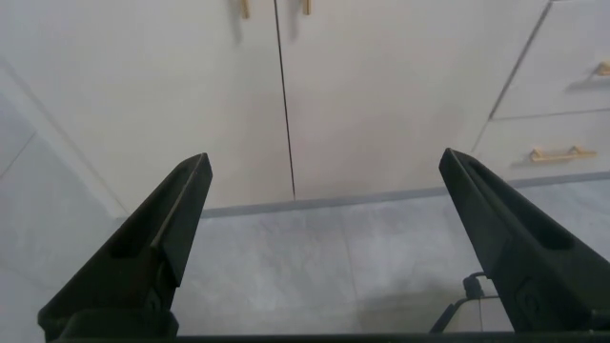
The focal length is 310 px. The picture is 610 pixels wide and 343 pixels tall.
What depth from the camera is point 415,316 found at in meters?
0.711

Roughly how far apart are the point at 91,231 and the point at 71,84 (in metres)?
0.343

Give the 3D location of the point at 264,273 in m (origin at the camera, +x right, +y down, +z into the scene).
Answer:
(-0.105, 0.256, 0.794)

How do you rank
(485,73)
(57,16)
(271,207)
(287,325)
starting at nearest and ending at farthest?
(57,16)
(485,73)
(287,325)
(271,207)

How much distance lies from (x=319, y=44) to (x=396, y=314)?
2.014 feet

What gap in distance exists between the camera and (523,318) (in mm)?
80

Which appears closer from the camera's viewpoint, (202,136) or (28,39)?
(28,39)

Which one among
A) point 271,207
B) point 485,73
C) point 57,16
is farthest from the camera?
point 271,207

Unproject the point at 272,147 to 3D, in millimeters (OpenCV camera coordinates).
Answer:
(-68, -58, 636)

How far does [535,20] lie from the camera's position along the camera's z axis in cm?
48.2

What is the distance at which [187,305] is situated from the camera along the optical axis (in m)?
0.741

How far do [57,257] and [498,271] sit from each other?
0.728 meters

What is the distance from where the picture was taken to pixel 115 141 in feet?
1.900

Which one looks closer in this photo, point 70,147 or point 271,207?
point 70,147

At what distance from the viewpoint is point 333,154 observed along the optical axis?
672 mm

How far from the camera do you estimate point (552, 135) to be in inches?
27.13

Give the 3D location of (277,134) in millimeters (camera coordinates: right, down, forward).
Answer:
(-54, -80, 611)

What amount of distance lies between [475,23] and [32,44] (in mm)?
660

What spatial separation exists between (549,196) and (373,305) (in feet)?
2.111

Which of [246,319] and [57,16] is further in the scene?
[246,319]

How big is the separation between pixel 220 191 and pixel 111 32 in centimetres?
38.8

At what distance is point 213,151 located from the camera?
2.062 ft

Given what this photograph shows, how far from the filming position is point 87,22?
0.417m
